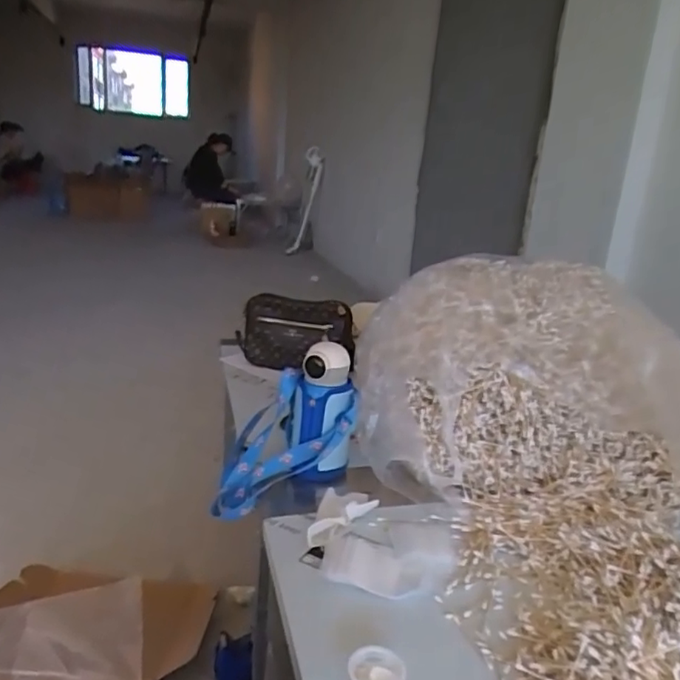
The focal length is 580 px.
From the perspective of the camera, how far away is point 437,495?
86.8 cm

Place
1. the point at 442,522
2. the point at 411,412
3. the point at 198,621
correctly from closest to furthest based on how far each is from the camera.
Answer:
1. the point at 442,522
2. the point at 411,412
3. the point at 198,621

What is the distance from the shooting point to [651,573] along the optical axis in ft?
2.247

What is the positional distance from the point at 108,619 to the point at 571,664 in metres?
0.816

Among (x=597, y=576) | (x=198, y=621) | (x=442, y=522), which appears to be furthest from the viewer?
(x=198, y=621)

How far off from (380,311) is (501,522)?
39.2 centimetres

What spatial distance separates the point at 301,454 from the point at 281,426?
20.4cm

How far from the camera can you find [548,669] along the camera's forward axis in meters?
0.562

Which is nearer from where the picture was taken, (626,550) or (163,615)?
(626,550)

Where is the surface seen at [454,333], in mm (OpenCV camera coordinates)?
(179, -10, 906)

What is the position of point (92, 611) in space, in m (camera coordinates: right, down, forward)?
(-0.444, 0.486, 1.039)

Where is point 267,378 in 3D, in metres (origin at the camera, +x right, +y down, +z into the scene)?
(-0.168, 0.091, 1.352)

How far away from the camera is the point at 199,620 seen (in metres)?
1.245

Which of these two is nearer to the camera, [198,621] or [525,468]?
[525,468]

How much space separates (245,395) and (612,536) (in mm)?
777

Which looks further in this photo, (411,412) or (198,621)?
(198,621)

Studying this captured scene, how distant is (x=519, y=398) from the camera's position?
88.0 cm

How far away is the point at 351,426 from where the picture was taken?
0.902m

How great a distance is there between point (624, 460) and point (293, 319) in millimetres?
729

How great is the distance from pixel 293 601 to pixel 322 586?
0.039m

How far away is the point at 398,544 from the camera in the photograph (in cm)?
75.5

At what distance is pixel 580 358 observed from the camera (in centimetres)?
91.4

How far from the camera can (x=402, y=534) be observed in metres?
0.783
